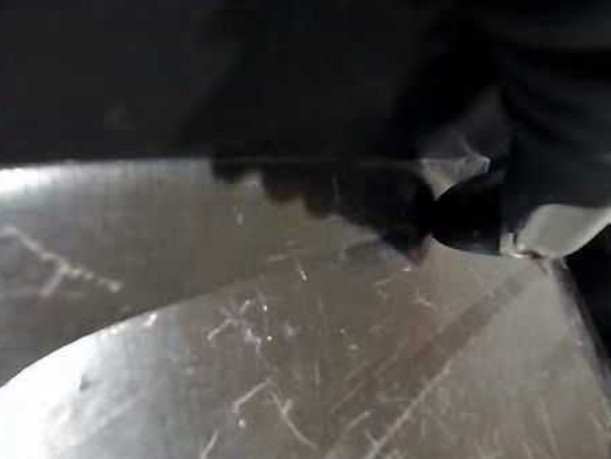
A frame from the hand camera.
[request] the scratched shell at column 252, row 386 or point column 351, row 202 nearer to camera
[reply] the scratched shell at column 252, row 386
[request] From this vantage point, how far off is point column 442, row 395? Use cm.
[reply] 10.5 cm
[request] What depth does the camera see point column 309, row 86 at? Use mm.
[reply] 84 mm
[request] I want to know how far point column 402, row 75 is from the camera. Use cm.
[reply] 9.0 cm
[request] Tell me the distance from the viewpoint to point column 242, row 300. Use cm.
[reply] 8.2 cm
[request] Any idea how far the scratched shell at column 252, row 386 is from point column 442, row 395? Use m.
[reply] 0.054 m
